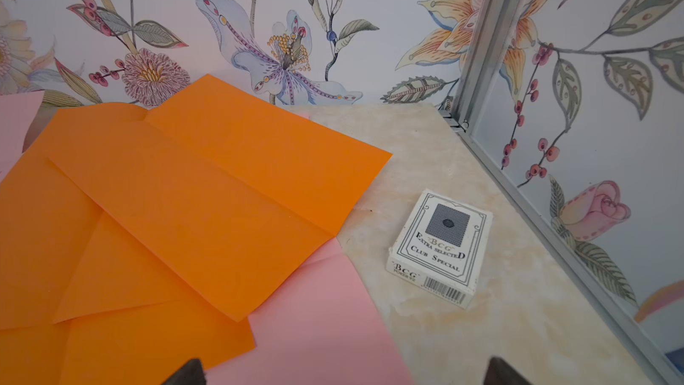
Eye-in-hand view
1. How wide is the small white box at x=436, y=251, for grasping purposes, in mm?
65 millimeters
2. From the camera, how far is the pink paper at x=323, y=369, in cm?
17.5 centimeters
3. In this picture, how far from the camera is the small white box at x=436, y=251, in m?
0.225 meters
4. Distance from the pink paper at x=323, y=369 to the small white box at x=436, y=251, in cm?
11.7 centimeters
